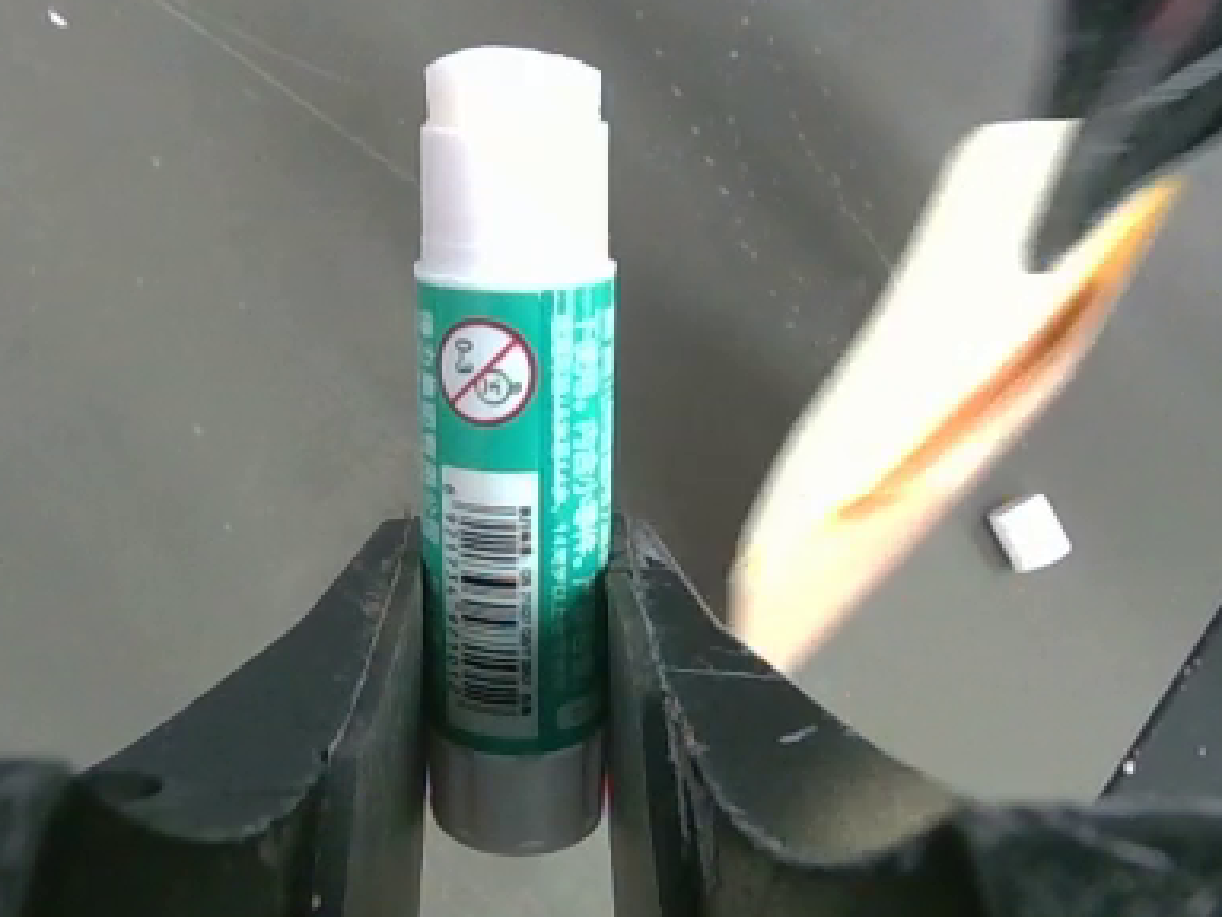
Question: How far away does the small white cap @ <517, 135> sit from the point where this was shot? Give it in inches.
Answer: 4.4 in

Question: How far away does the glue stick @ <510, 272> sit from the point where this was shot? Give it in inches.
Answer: 4.5 in

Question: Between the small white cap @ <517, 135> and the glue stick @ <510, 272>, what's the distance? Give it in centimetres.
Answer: 1.2 cm

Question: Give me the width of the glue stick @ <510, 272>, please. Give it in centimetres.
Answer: 1.8 cm

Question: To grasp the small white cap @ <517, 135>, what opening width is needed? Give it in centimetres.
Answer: 1.7 cm

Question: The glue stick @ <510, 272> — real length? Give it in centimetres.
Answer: 7.9 cm

